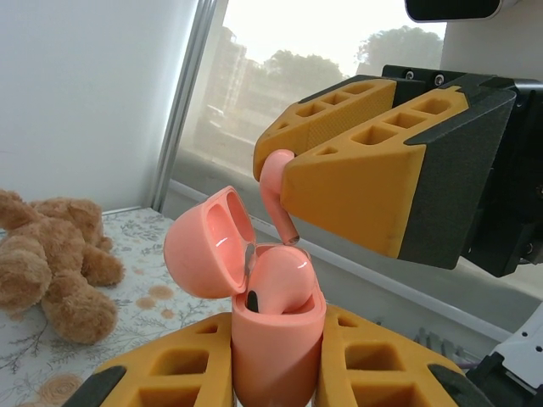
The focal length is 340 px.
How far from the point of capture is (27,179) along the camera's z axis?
0.627 m

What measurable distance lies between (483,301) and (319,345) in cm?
79.5

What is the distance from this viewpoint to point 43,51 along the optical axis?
566mm

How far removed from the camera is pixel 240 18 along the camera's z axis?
32.02 inches

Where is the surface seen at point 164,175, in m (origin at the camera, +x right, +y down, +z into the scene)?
(-0.280, -0.077, 0.900)

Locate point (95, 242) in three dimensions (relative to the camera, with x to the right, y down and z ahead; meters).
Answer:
(-0.292, 0.067, 0.562)

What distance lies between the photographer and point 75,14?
586mm

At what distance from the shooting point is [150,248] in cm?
67.8

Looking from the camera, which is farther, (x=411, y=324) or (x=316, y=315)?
(x=411, y=324)

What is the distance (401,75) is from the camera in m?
0.151

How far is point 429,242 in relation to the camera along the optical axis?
101 millimetres

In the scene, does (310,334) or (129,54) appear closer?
(310,334)

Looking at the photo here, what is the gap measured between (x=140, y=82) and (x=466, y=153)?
803mm

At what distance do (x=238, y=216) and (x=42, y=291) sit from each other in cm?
35.7

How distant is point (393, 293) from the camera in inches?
30.27

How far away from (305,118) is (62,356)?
412mm

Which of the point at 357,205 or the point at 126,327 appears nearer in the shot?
the point at 357,205
